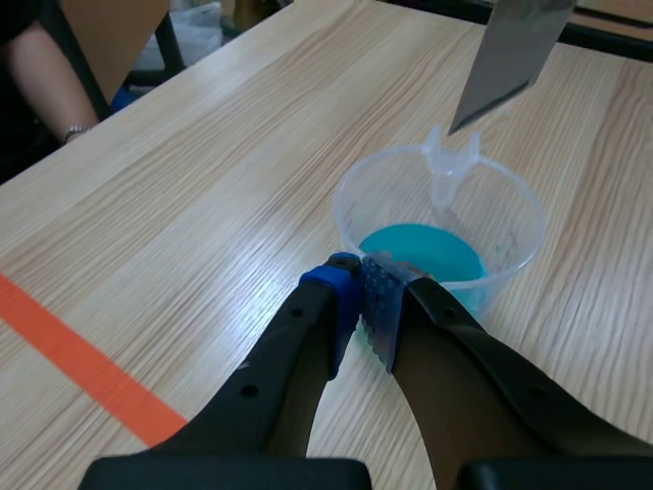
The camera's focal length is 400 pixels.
- point column 351, row 281 distance to camera: 4.3 inches
- greater camera distance (point column 352, row 33, point column 27, row 374): Point column 352, row 33
- point column 238, row 381 camera depth: 2.6 inches
- point column 165, row 215 → point column 27, row 374 length: 5.2 inches
- Distance (point column 238, row 381, point column 352, row 33): 19.5 inches
- Distance (point column 56, row 207, point column 351, row 281): 11.7 inches
- distance camera to point column 625, row 256: 10.7 inches
